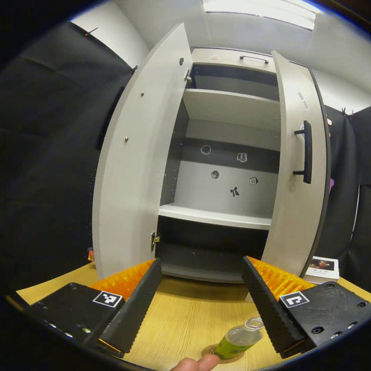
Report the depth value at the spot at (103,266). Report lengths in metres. 0.188 metres
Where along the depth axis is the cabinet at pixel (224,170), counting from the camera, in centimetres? 66.9 centimetres
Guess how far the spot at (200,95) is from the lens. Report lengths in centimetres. 48.6 centimetres
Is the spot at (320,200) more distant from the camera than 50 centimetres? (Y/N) N
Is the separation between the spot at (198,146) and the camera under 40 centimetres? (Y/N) N
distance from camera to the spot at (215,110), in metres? 0.575 metres
